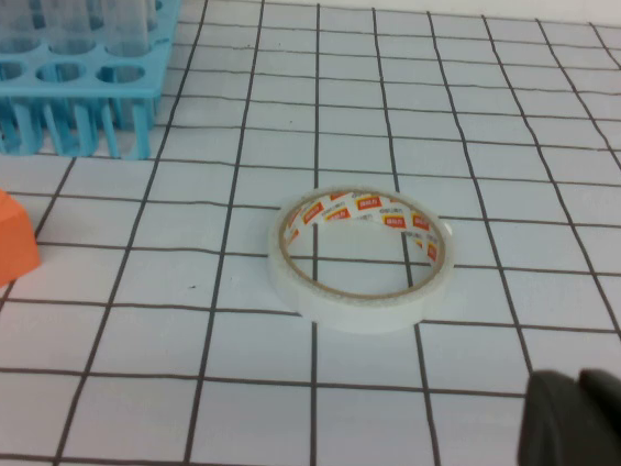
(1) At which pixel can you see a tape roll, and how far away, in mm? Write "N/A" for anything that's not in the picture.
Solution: <363, 258>, 373 mm
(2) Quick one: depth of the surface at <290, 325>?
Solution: The surface at <290, 325> has a depth from the camera of 332 mm.
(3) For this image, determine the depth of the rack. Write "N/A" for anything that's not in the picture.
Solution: The rack sits 398 mm from the camera.
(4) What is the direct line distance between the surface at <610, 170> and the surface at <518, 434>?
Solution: The distance separating the surface at <610, 170> and the surface at <518, 434> is roughly 239 mm.
